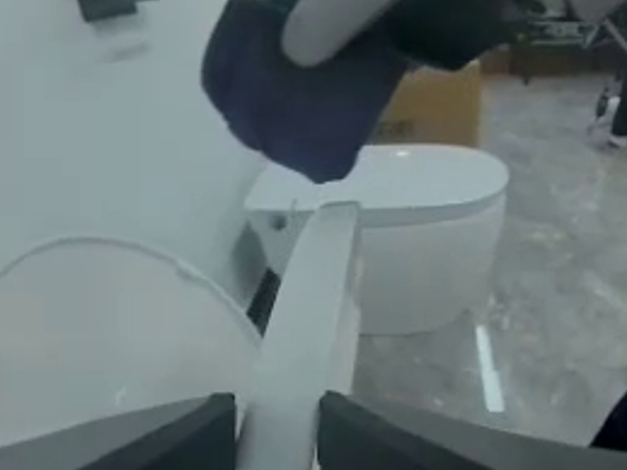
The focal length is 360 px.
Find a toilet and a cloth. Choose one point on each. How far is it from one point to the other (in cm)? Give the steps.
Toilet: pixel (432, 199), depth ≈ 81.3 cm
Cloth: pixel (308, 119), depth ≈ 15.5 cm
Gap across the image ≈ 36.1 cm
Depth gap = 81.3 - 15.5 = 65.8 cm
Total distance = √(gap across the image² + depth gap²) = √(36.1² + 65.8²) = 75.1 cm
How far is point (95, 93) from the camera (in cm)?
63.1
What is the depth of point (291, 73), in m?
0.15
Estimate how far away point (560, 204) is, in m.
1.37
